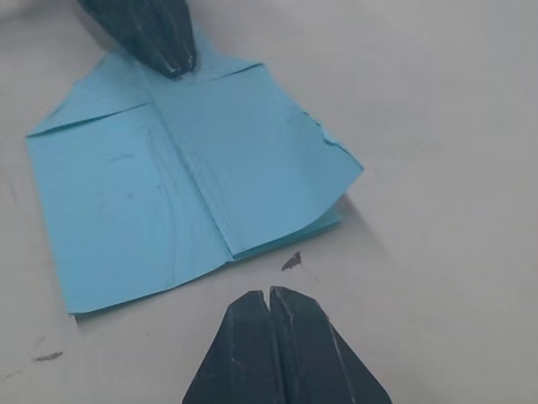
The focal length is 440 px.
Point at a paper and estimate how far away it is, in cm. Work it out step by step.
Location: (171, 181)
Edge pixels: (41, 200), (313, 120)
Span in the image = √((313 − 41)² + (200 − 120)²) = 284 px
True span ≈ 9.0 cm
Depth = focal length × true span / span in the image = 440 × 9.0 / 284 = 13.9 cm
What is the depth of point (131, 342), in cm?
11.0
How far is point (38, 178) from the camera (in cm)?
14.0
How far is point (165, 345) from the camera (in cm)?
10.9
